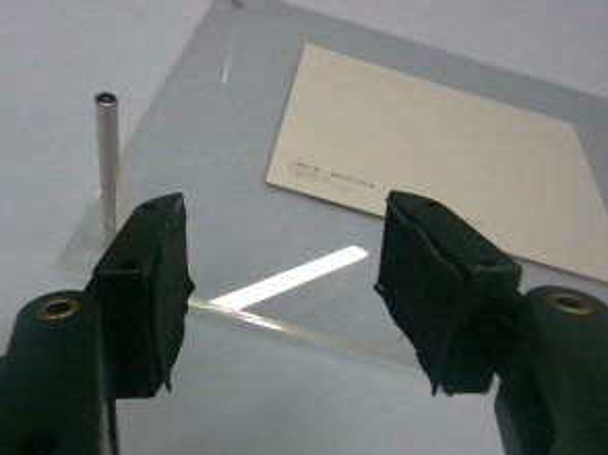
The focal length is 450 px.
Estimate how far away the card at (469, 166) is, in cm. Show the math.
Physical size ≈ 18.7 cm
Endpoints: (286, 113), (604, 206)
Size in pixels = sqrt((604 - 286)^2 + (206 - 113)^2) = 331 px
Depth = focal length * physical size / size in pixels = 450 * 18.7 / 331 = 25.4 cm
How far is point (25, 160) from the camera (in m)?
0.191
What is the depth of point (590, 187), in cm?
26.1
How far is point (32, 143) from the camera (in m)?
0.198
